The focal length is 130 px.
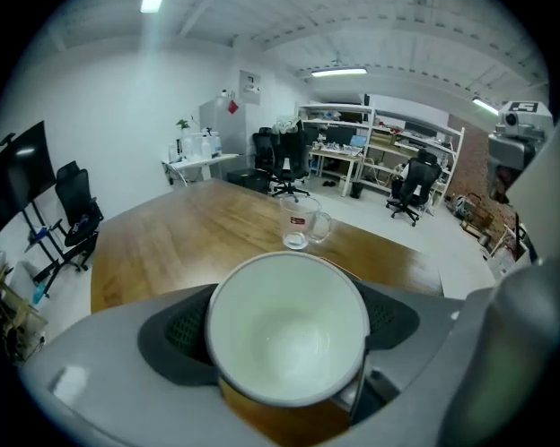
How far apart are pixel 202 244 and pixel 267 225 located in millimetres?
172

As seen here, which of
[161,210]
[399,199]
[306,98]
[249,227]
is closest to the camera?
[249,227]

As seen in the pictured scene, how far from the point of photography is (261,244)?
306 millimetres

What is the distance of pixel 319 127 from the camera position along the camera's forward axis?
11.121 ft

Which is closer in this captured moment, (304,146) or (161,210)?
(161,210)

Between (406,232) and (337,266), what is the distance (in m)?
2.253

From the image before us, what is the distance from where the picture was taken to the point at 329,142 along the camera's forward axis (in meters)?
2.629

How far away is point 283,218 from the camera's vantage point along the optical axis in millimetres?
262

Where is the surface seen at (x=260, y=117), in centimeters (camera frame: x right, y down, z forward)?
(-39.4, -211.9, 227.8)

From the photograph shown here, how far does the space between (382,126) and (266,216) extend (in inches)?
136.35

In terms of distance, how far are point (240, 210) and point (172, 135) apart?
2126 millimetres

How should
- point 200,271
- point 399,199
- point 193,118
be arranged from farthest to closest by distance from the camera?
point 399,199 > point 193,118 > point 200,271

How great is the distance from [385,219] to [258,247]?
7.716 feet

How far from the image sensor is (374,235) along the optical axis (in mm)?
337

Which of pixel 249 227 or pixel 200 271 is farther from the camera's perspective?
pixel 249 227

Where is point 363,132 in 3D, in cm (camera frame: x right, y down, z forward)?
(255.2, -281.4, 327.8)

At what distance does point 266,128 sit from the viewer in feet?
7.550

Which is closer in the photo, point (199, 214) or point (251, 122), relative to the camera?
point (199, 214)

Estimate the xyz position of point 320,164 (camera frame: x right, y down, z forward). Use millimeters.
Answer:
(1075, -1563, 3307)

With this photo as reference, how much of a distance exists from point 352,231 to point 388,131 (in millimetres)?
3222

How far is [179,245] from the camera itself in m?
0.282

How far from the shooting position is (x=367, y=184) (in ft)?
10.310

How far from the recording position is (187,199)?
479 millimetres
